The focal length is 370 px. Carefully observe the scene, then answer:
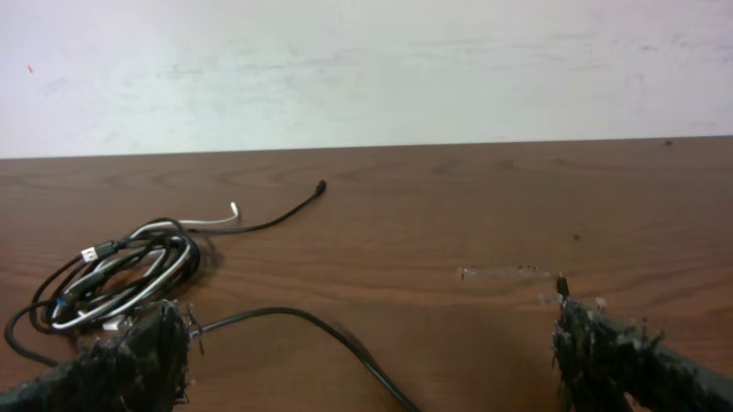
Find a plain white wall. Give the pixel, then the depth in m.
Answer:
(367, 69), 0.536 m

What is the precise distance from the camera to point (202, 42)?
55.3 cm

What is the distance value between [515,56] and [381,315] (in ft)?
1.309

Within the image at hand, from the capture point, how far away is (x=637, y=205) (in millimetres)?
410

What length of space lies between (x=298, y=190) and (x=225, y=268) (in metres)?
0.161

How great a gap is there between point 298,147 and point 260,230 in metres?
0.220

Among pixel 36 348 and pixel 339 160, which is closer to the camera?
pixel 36 348

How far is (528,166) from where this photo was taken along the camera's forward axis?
1.655ft

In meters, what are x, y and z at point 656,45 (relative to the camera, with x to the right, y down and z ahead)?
(0.379, -0.206, 0.474)

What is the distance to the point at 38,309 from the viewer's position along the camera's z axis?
1.163ft

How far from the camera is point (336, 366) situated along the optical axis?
0.274m

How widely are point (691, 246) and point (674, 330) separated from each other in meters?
0.119

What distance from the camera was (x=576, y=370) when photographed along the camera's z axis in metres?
0.087

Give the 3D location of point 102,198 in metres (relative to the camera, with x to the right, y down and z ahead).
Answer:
(-0.384, -0.009, 0.543)

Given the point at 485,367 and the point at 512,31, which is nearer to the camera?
the point at 485,367

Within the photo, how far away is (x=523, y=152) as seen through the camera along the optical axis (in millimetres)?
537

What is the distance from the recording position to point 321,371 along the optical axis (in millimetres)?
272

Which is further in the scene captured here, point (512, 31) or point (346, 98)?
point (346, 98)
